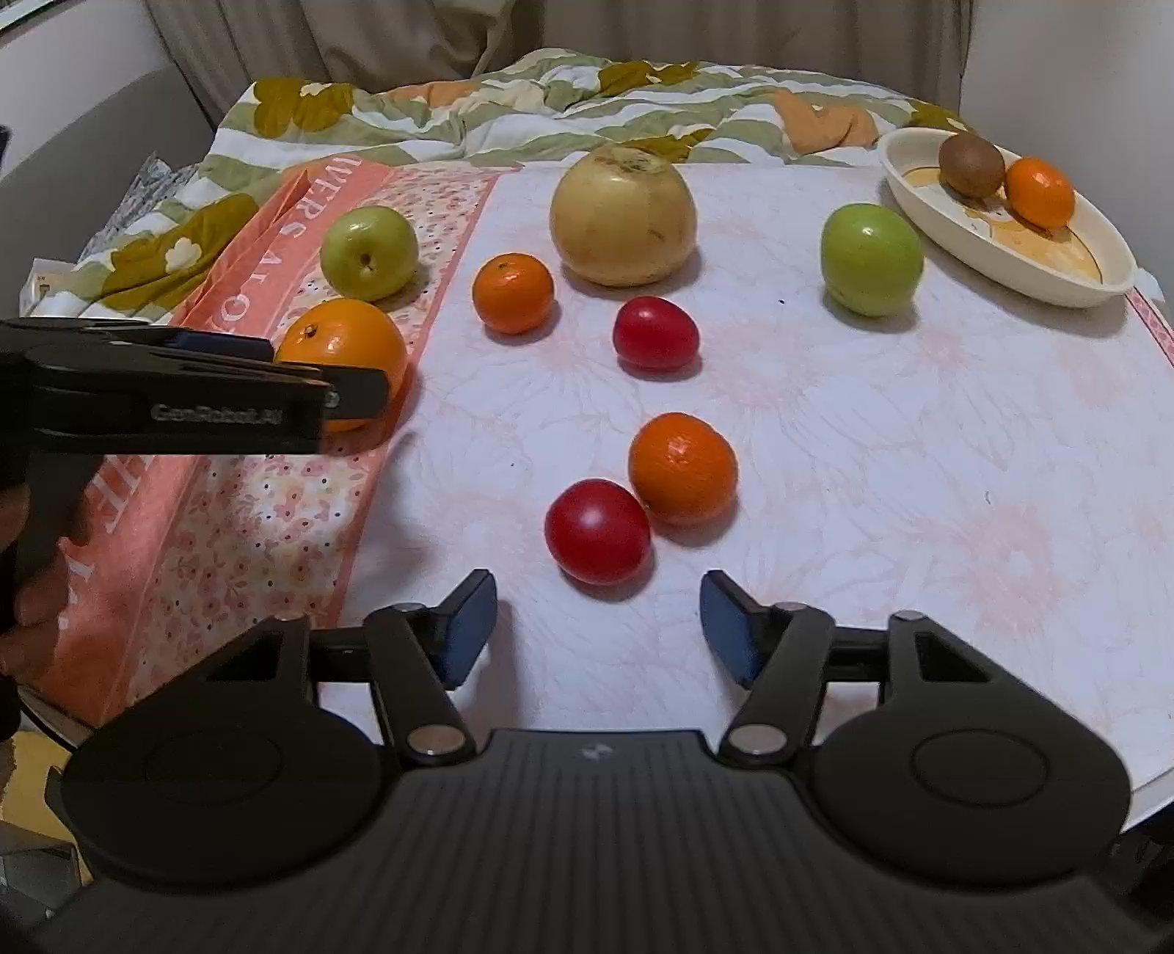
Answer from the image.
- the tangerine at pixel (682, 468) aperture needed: 31 mm
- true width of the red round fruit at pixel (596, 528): 30 mm
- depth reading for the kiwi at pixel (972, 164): 267 mm
